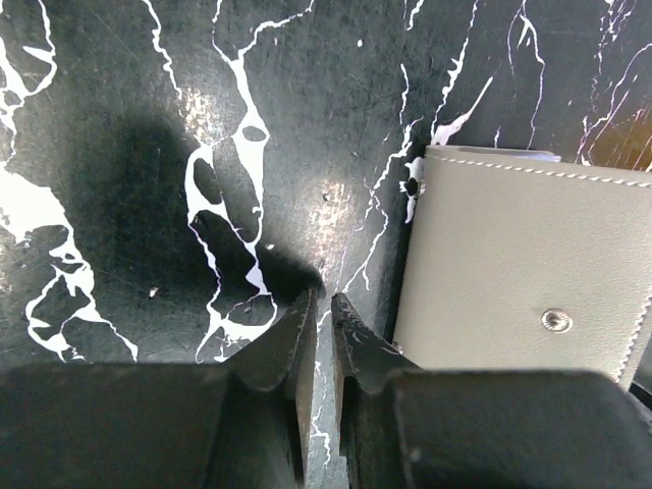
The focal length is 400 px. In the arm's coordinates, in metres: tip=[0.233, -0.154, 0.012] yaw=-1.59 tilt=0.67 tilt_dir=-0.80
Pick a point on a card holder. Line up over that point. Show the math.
Card holder: pixel (528, 267)
Spot straight below the gripper: (316, 294)
Gap right in the image: about 0.054 m
Gap up in the image: about 0.021 m
Image right, in the arm's axes = (cos(yaw), sin(yaw)) = (cos(-1.59), sin(-1.59)) = (-0.019, -1.000)
Image up, in the arm's axes = (-sin(yaw), cos(yaw)) = (1.000, -0.019)
Move = gap right * image right + gap up * image up = 0.054 * (-0.019, -1.000) + 0.021 * (1.000, -0.019) = (0.020, -0.054) m
Target = tip + move = (0.233, -0.154) + (0.020, -0.054) = (0.253, -0.208) m
Length of the move = sqrt(0.020^2 + (-0.054)^2) = 0.058 m
Already lined up (within 0.02 m)? 0.058 >= 0.02, so no
